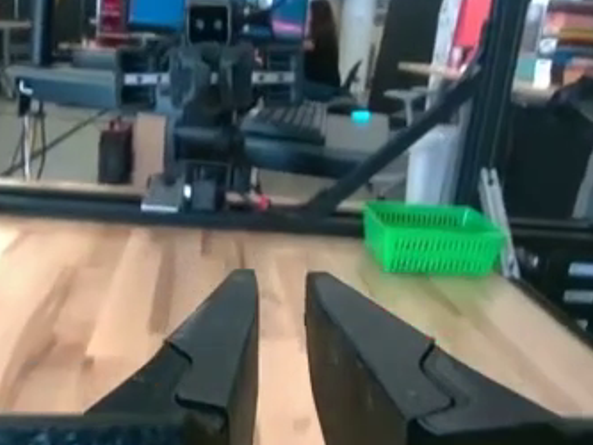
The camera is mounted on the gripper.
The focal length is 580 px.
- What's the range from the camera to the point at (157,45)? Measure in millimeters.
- 567 mm
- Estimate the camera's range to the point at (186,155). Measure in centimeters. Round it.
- 74 cm
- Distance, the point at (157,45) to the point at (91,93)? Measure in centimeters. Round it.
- 63 cm
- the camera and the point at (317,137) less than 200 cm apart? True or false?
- true
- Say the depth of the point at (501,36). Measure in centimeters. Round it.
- 74 cm
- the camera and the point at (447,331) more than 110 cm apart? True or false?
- false
